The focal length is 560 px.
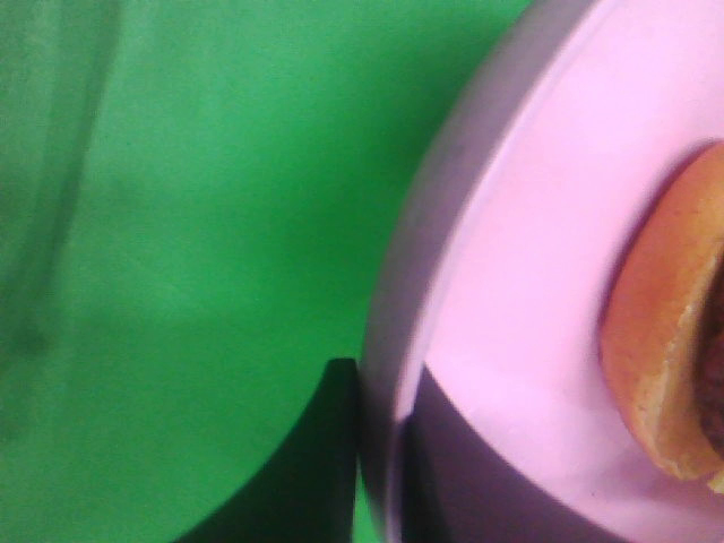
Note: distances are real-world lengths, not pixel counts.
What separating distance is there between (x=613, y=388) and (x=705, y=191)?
53 millimetres

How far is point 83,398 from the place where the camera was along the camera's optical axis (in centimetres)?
17.4

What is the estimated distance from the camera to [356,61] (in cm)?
18.6

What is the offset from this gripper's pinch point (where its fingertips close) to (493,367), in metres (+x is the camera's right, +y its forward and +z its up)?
(0.030, 0.008, 0.005)

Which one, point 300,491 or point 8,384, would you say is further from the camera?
point 8,384

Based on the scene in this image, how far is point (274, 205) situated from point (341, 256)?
0.112ft

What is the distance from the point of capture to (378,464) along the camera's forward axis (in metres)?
0.091

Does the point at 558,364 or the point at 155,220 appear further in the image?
the point at 155,220

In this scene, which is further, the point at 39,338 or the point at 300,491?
the point at 39,338

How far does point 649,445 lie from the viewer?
14.0 centimetres

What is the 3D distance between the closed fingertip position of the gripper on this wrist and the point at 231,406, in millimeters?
99

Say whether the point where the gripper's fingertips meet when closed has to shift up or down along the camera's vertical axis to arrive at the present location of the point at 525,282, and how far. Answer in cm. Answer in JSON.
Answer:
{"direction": "up", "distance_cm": 2.4}

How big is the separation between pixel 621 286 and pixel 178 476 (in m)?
0.158

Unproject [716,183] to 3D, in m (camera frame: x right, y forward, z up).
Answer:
(0.083, 0.134, 0.016)

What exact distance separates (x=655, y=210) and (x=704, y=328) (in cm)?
3.0

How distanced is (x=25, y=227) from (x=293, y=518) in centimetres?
12.5

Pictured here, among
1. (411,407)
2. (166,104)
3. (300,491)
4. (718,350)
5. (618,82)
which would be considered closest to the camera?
(300,491)

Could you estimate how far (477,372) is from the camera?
0.411 feet

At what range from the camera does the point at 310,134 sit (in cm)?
18.6

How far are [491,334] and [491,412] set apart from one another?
0.020 m

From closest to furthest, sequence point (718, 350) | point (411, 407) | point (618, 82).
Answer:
1. point (411, 407)
2. point (618, 82)
3. point (718, 350)

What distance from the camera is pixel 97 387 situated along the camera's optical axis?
176 mm

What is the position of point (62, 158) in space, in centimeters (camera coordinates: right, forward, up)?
(-8.0, 15.3, 2.5)

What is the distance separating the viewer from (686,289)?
132 millimetres

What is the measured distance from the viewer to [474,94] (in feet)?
0.287

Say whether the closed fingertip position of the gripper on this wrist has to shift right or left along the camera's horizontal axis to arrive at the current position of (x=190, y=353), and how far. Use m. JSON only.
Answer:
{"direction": "left", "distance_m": 0.057}

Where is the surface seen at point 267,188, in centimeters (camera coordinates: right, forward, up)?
(-3.1, 18.4, 2.0)
